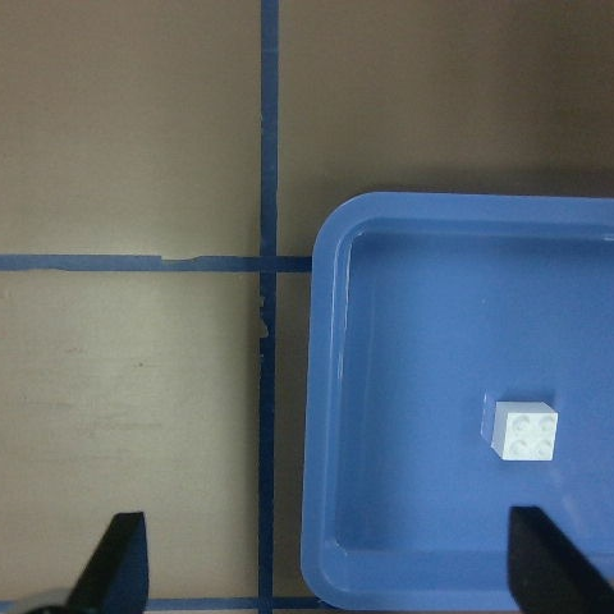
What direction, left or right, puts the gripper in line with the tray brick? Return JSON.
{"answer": "right"}
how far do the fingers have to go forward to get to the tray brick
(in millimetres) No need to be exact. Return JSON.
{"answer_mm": 203}
